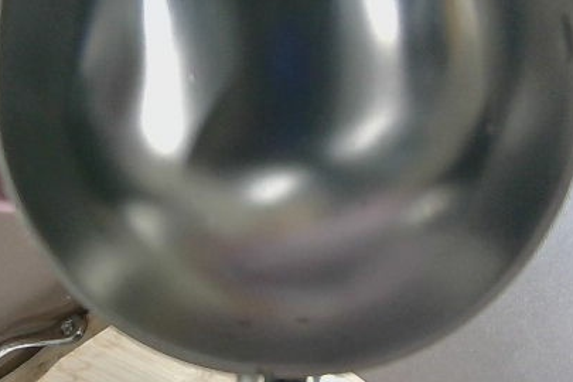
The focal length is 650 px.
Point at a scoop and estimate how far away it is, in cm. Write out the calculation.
Pixel: (290, 88)
Opposite edges: (16, 201), (559, 201)
Size in pixels = 559 - 16 = 543 px
True size ~ 11.5 cm
Distance from the camera = focal length * true size / size in pixels = 650 * 11.5 / 543 = 13.8 cm
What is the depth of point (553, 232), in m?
0.351
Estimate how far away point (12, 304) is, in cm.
30.3
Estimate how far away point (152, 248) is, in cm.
12.8
